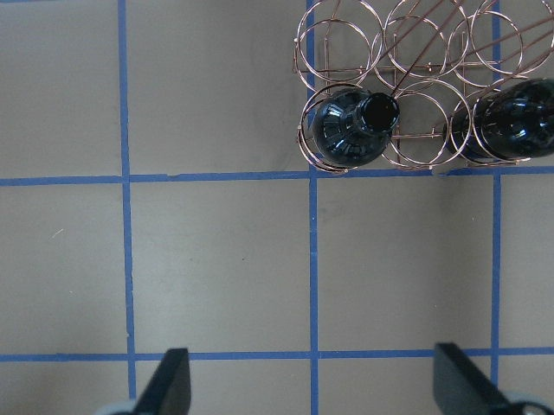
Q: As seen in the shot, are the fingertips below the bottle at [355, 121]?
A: Yes.
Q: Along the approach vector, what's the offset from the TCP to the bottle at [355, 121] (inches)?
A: About 5.1 in.
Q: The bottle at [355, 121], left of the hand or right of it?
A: Right.
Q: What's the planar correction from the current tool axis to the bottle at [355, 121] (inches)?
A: Right 1.6 in / up 4.2 in.
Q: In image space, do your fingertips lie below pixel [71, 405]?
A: No.
